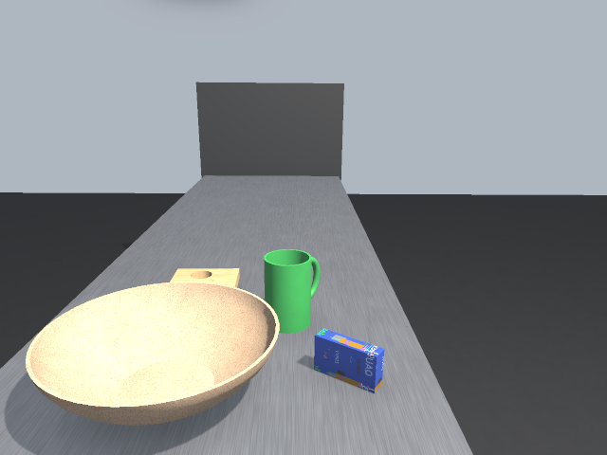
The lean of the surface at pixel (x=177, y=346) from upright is 56°.
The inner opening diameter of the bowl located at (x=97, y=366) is 24.2 cm.
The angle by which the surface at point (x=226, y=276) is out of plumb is 90°.
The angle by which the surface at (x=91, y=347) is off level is 43°.
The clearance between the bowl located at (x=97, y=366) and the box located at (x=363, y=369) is 4.9 cm.
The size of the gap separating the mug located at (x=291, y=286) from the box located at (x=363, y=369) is 7.9 cm.
